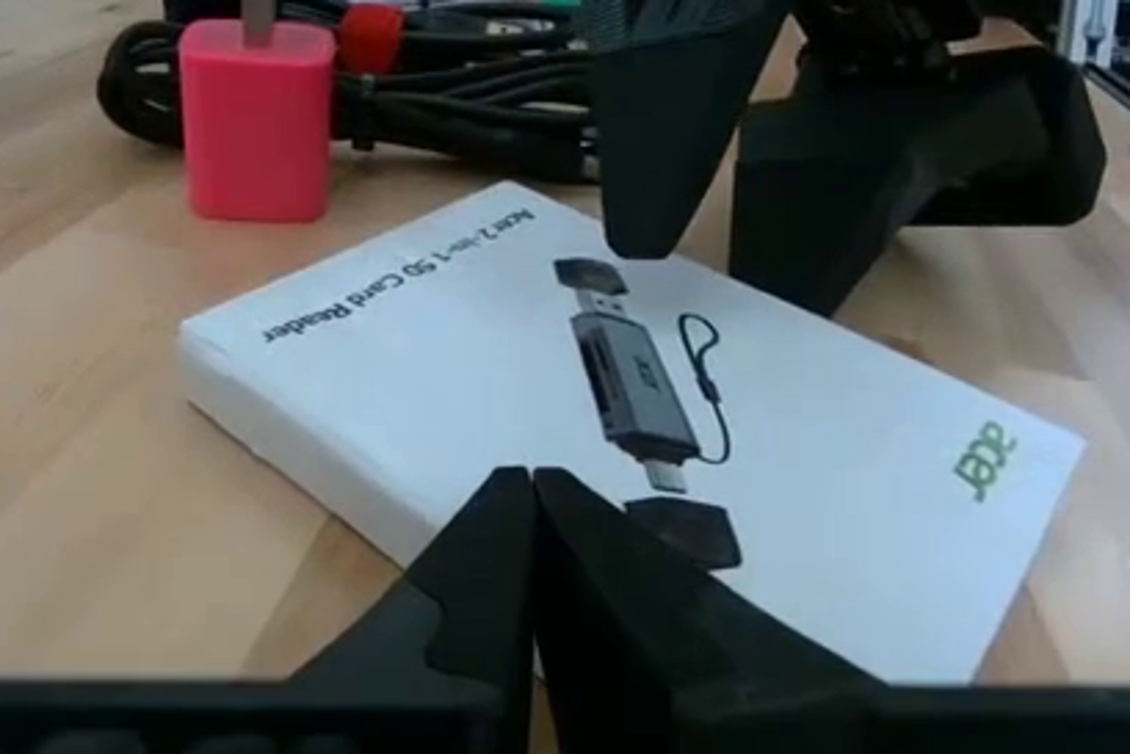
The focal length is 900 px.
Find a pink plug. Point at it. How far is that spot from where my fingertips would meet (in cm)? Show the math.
Where the fingertips would meet: pixel (536, 515), depth ≈ 11.0 cm
Pink plug: pixel (255, 62), depth ≈ 19.8 cm
Forward = object depth - fingertip depth = 19.8 - 11.0 = 8.8 cm
Right of the fingertips ≈ -5.4 cm
Down from the fingertips ≈ -8.5 cm
Distance = √(forward² + right² + down²) = √(8.8² + (-5.4)² + (-8.5)²) = 13.4 cm
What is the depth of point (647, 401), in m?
0.139
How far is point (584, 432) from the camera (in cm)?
13.3
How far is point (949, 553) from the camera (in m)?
0.123
